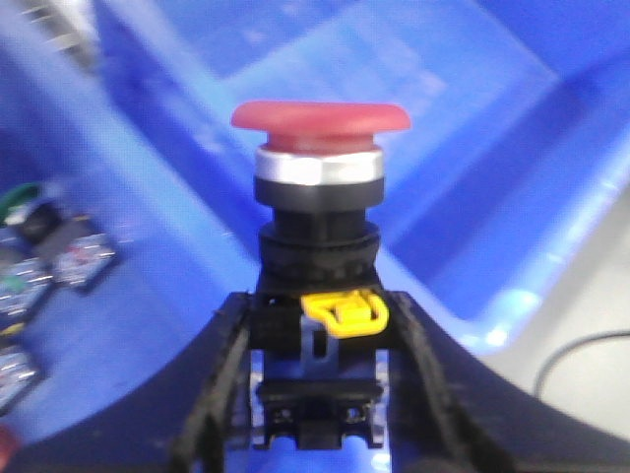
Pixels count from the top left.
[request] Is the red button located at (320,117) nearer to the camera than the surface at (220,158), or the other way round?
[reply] the red button located at (320,117)
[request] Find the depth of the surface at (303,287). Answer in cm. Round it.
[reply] approx. 10cm
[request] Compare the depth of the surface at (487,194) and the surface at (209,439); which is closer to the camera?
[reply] the surface at (209,439)
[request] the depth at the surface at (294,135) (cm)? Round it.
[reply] approx. 10cm
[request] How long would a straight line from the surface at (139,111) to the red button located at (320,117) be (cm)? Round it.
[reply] approx. 27cm
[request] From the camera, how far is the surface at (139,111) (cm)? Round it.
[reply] approx. 33cm
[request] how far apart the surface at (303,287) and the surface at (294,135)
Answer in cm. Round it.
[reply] approx. 3cm
